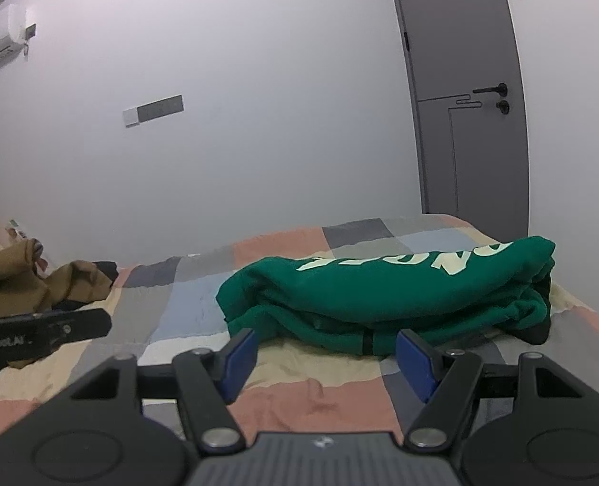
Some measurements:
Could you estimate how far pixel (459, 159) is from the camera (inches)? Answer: 60.7 inches.
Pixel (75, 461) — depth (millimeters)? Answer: 43 millimeters.
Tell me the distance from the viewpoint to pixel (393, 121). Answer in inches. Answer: 74.8 inches.
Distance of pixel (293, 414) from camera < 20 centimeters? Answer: No.
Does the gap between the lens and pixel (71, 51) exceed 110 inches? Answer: No.
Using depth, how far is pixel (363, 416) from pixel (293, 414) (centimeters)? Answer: 7.9 centimeters.
